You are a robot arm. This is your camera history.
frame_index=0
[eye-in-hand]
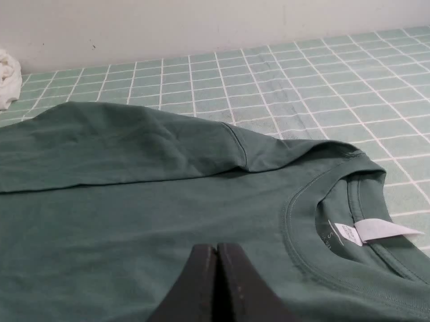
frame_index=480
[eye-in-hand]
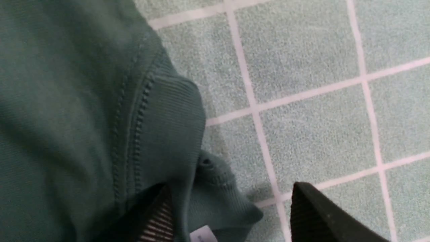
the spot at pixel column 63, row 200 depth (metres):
0.104
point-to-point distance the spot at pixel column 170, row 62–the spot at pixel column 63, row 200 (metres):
0.060
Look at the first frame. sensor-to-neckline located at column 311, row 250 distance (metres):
0.315
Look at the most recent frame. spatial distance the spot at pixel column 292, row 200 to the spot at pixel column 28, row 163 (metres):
0.093
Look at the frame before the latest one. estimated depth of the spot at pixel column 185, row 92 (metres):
0.609
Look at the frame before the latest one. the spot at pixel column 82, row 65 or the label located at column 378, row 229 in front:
label located at column 378, row 229
